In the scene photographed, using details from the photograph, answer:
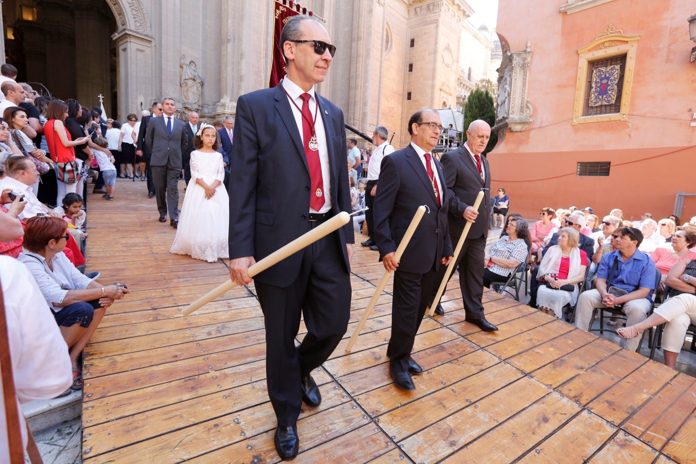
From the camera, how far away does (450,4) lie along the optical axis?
91.7ft

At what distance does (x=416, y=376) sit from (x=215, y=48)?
1633 centimetres

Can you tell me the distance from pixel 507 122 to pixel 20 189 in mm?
13836

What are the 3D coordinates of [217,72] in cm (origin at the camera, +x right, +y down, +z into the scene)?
(-537, -657, 1559)

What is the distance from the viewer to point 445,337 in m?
3.59

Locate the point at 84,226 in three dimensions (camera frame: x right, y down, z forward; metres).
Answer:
(-4.27, -0.10, 6.13)

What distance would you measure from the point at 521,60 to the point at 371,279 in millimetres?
12158

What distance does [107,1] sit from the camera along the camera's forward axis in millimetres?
12938

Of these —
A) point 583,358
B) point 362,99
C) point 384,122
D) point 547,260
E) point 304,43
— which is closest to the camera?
point 304,43

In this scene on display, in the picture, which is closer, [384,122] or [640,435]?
[640,435]

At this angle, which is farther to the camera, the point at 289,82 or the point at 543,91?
the point at 543,91

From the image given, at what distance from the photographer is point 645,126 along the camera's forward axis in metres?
11.1

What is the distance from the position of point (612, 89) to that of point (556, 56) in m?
2.14

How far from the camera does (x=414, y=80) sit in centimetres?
2883

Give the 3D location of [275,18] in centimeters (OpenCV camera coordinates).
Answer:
(-251, -741, 1313)

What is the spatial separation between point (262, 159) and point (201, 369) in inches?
66.2

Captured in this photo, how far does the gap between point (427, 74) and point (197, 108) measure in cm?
1886

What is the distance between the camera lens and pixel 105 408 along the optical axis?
87.7 inches

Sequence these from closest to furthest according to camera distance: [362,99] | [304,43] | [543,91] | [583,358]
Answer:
1. [304,43]
2. [583,358]
3. [543,91]
4. [362,99]

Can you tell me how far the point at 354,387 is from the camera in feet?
8.77

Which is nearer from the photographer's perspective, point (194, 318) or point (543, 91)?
point (194, 318)

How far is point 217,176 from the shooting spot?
18.0 ft

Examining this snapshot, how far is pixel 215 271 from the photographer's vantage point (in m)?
4.83
